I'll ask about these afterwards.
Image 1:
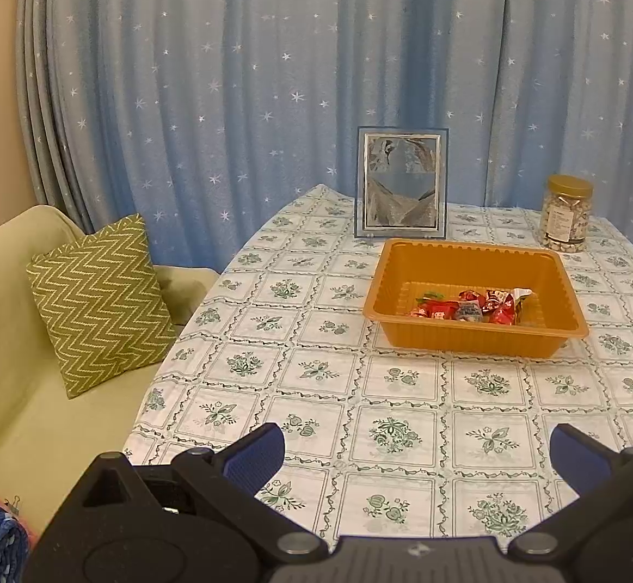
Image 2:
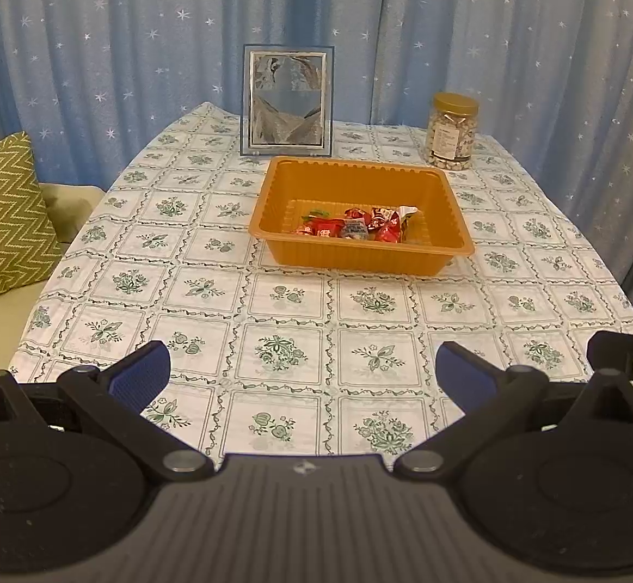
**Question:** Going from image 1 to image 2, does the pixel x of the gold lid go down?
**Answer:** yes

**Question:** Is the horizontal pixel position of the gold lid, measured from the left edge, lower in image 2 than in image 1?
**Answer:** yes

